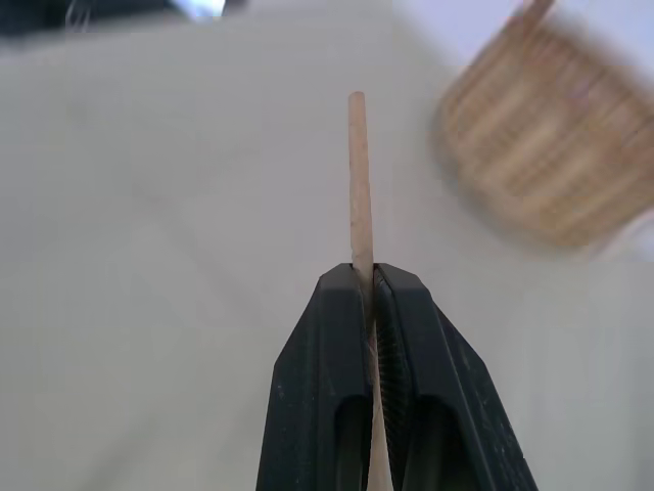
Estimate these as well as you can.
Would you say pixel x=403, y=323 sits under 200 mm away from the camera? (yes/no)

Yes

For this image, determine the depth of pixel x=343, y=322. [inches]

Roughly 2.7 in

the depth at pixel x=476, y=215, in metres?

Roughly 0.296 m

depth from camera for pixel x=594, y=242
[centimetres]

Roughly 32.7 cm

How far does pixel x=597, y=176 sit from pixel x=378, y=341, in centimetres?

Roughly 31.0 cm

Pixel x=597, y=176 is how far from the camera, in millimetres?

Roughly 308 mm

